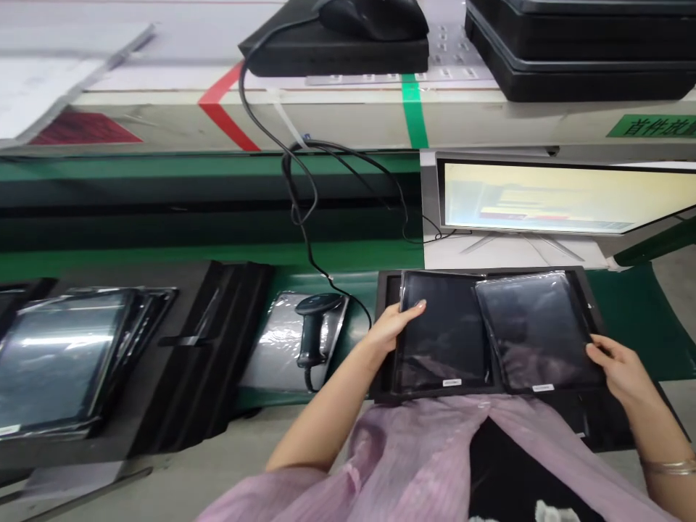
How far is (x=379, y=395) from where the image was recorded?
0.403 meters

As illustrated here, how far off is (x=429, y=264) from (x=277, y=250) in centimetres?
37.4

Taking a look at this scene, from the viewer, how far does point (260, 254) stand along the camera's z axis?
0.680 metres

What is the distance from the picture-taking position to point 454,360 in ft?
1.593

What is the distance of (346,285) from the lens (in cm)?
64.4

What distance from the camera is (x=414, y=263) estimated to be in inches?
22.86

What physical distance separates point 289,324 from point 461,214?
0.494 m

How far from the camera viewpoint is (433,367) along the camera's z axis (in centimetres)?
47.2

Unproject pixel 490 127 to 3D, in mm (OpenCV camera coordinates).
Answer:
(121, -161, 176)

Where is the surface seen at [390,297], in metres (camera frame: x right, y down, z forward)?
(0.085, 0.098, 0.481)

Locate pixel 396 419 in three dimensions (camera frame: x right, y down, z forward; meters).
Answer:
(0.060, 0.269, 0.296)

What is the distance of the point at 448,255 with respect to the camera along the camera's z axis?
54.6 centimetres

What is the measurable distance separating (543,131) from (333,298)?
507 mm

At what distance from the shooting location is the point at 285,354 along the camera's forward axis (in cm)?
56.9

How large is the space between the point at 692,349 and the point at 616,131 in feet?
2.274

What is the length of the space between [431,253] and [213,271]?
461 mm

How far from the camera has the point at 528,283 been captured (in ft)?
1.037

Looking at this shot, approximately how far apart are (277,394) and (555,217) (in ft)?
2.380
